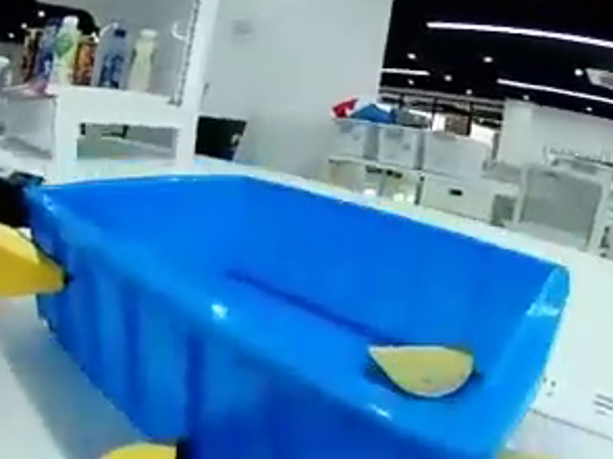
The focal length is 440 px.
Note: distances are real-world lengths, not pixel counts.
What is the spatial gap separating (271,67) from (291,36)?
0.249m

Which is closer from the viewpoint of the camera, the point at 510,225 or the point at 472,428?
the point at 472,428

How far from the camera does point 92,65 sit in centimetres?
122.4

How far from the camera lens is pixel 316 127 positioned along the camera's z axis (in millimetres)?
2977

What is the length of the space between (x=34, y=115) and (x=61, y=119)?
7.92 inches

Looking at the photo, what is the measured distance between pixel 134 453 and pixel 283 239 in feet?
0.683

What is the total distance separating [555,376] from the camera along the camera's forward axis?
0.233 m

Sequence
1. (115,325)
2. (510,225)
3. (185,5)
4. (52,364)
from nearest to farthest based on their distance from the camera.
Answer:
(115,325)
(52,364)
(185,5)
(510,225)

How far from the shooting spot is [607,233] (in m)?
1.771

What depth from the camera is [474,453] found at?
63 mm

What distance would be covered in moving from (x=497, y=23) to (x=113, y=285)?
5.432 metres

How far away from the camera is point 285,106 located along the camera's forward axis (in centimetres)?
273.9

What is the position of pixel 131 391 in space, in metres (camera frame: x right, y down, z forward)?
(-0.063, 0.057, 0.140)

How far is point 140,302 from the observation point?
0.400 ft

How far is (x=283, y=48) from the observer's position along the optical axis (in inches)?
105.84

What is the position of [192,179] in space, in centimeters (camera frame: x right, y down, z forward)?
(-7.2, -3.2, 27.0)

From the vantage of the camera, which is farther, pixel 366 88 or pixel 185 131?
pixel 366 88

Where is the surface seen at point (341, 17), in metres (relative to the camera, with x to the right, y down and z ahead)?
(0.242, -1.551, 2.936)

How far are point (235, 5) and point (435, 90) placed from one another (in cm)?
329.3

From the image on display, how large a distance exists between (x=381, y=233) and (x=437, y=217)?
1.935 ft

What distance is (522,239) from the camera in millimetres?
701

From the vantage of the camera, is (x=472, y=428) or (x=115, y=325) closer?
(x=472, y=428)

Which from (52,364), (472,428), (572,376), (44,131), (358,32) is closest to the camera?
(472,428)
